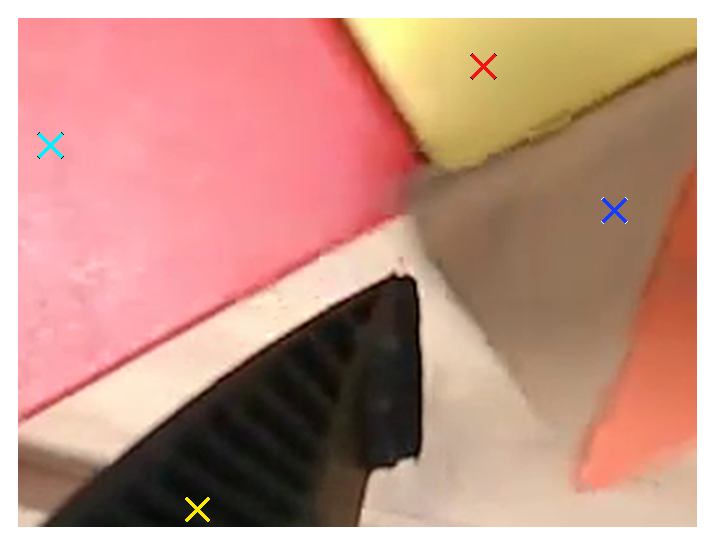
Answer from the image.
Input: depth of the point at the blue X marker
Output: I'd say 12.4 centimetres.
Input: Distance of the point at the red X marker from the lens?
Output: 12.2 centimetres from the camera.
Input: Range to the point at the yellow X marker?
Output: 9.6 centimetres from the camera.
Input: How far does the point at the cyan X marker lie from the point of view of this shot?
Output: The camera is 13.6 centimetres from the point at the cyan X marker.
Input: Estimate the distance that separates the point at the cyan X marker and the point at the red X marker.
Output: They're about 4.9 centimetres apart.
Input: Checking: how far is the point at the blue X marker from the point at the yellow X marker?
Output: Somewhere around 5.4 centimetres.
